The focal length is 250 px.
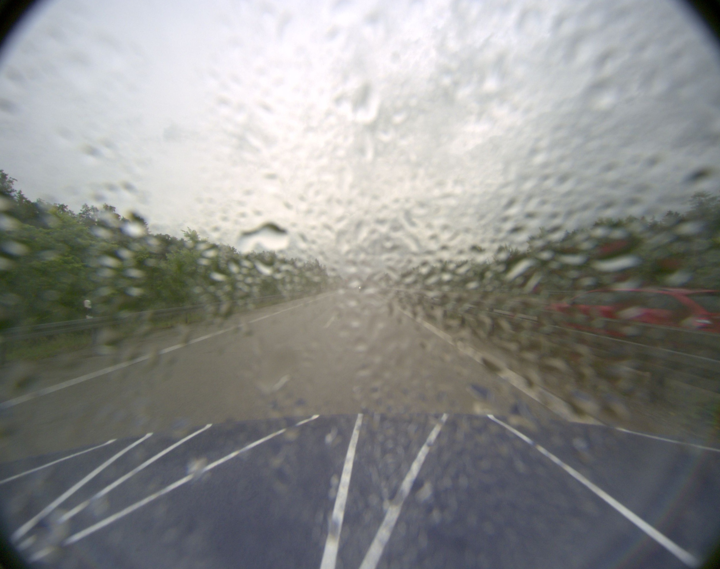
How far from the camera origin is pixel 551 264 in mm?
25830

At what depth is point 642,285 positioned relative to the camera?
55.3ft

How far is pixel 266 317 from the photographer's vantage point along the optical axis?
534 inches

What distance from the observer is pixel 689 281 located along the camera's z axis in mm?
15328

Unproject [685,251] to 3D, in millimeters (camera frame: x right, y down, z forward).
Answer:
(19996, -2236, 15600)

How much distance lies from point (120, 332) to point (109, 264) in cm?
357

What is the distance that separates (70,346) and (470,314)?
1269 centimetres

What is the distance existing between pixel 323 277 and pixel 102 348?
70.3 m

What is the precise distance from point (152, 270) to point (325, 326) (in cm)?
1057

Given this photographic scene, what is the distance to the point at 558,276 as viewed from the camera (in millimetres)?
24634

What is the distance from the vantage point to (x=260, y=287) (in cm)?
2618

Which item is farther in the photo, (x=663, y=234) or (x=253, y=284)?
(x=253, y=284)

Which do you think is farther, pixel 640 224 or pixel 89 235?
pixel 640 224

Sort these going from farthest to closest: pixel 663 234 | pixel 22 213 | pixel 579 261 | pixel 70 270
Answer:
pixel 22 213 → pixel 579 261 → pixel 663 234 → pixel 70 270

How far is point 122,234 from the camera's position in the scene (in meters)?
49.7

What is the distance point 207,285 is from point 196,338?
36.7 ft

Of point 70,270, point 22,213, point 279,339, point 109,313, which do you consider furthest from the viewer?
point 22,213

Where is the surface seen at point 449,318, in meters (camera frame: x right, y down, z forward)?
(4.01, 1.40, 11.46)

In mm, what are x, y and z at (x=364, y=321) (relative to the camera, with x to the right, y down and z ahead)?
(147, 1414, 10552)

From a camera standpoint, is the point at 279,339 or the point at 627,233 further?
the point at 627,233

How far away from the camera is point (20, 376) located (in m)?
5.26

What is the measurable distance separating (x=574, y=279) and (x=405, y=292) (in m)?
16.3

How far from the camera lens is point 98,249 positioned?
35.2ft
